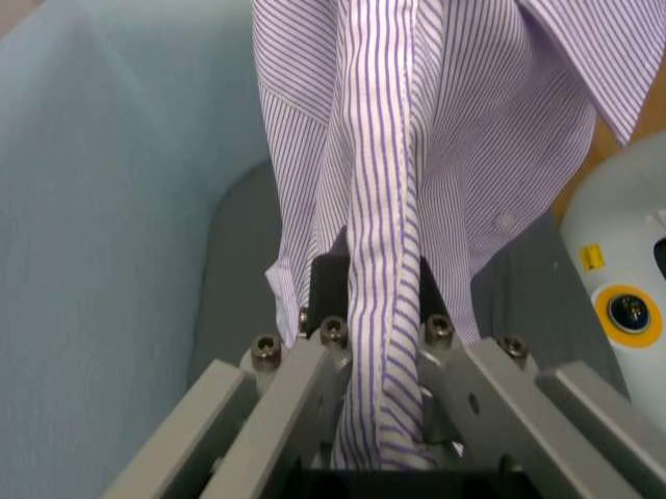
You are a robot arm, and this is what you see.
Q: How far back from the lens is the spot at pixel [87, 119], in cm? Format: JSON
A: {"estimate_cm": 51.4}
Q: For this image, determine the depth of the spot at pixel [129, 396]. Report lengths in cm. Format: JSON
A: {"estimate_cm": 50.4}
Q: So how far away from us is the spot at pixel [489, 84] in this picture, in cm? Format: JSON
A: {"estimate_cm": 15.1}
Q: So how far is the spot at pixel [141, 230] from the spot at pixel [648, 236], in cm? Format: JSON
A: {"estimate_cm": 88.3}
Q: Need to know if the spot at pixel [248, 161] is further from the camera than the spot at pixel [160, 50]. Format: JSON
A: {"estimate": true}
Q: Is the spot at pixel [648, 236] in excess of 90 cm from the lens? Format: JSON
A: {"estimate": false}
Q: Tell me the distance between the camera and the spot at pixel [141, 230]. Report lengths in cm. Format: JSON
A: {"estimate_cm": 57.9}
